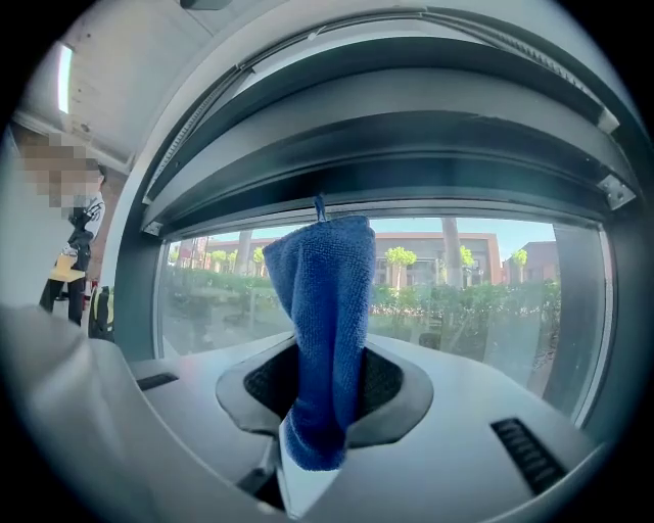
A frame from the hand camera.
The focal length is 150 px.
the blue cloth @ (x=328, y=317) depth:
74 millimetres.
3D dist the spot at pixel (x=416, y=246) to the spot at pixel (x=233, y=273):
258 millimetres.
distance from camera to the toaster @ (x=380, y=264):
Toaster not found.
